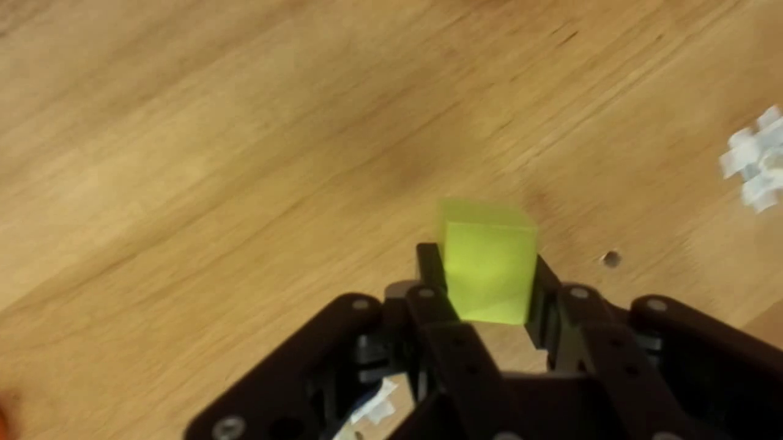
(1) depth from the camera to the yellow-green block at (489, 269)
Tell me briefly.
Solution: The yellow-green block at (489, 269) sits about 14.4cm away.
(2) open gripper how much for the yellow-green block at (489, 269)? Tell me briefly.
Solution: Maybe 3.0cm.
